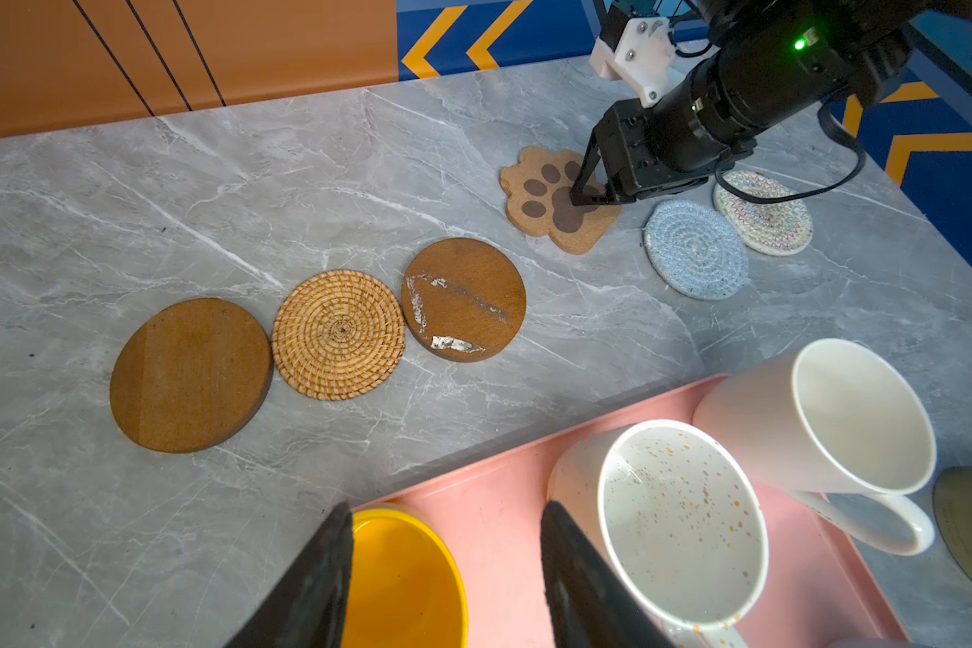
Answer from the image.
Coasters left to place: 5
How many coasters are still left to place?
There are 5 coasters left to place.
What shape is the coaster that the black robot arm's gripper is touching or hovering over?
An animal paw.
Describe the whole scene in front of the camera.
A grey marbled surface holds a row of two brown round coasters and a woven one, with a paw-shaped coaster and two more round ones farther off. A black robot arm reaches in from the upper right with its gripper at the paw-shaped coaster. In the foreground, a pink tray holds a yellow cup and white mugs, with the dark fingers of the camera's own gripper at the bottom edge.
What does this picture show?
It shows a robot workspace with assorted coasters on a grey marbled surface, a pink tray of cups, and a black robot arm reaching in.
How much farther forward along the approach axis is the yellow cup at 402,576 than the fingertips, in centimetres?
8.0
